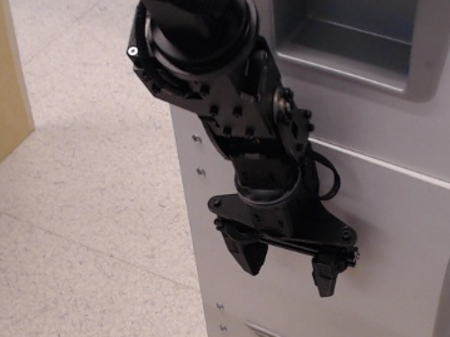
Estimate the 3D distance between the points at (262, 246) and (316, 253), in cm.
6.6
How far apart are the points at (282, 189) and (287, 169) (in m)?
0.013
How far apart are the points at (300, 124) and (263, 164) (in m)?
0.031
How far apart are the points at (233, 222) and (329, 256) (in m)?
0.070
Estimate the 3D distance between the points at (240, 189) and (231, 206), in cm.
5.2
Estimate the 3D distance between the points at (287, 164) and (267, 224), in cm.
5.5
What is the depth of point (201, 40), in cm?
30.8
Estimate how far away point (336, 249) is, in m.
0.486
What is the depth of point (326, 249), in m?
0.488
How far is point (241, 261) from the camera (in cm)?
53.7
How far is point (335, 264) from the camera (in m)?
0.493
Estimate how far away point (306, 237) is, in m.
0.481
